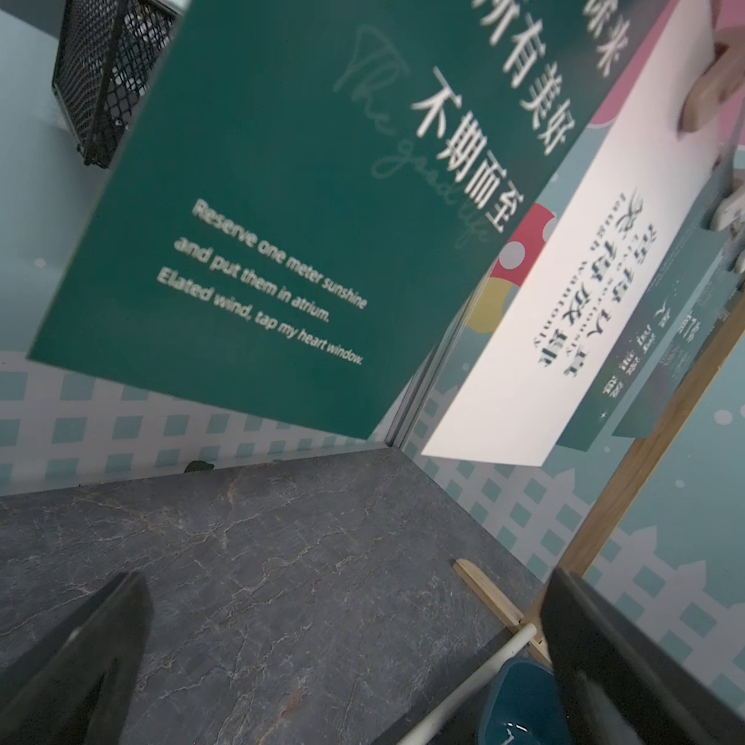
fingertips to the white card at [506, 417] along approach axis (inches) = 3.1
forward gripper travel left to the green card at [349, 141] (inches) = 1.5
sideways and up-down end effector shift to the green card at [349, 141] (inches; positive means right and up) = 0.1, 3.4
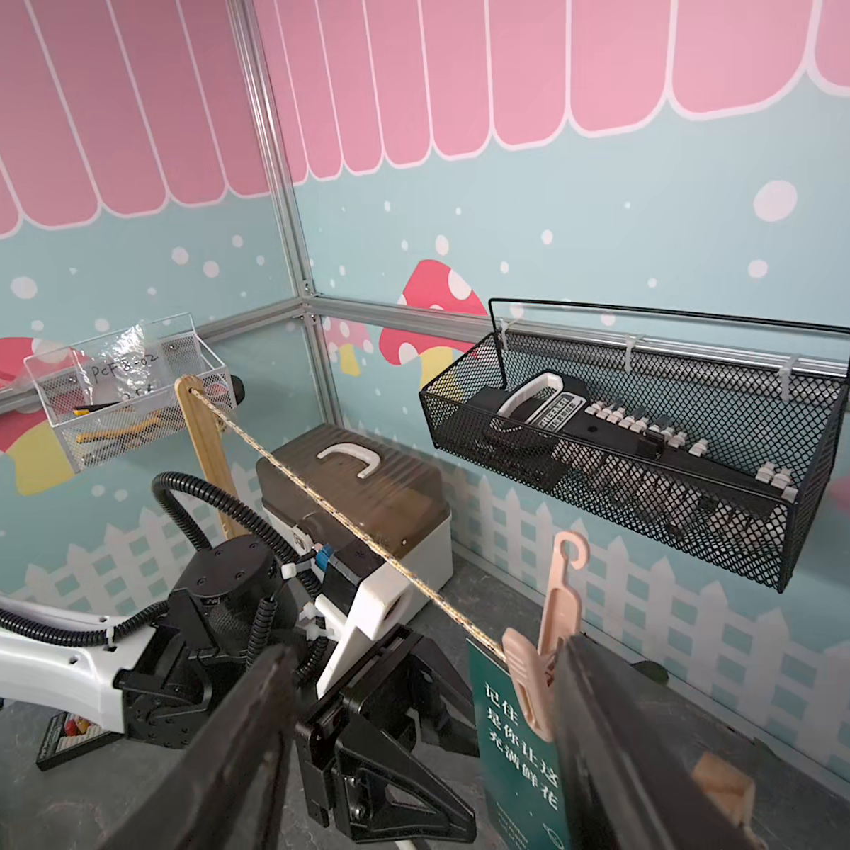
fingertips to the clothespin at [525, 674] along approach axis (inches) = 2.3
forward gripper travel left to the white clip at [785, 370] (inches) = 12.5
